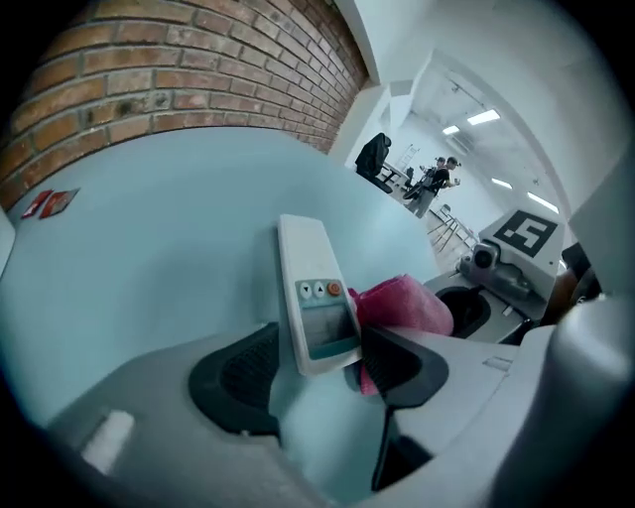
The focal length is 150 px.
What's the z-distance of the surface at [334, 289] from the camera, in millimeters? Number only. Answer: 110
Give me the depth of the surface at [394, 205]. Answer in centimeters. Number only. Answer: 49.3
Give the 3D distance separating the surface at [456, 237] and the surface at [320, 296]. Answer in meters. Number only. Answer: 5.772
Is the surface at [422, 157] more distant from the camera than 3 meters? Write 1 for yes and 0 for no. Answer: 1
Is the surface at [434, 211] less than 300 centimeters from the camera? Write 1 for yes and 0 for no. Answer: 0
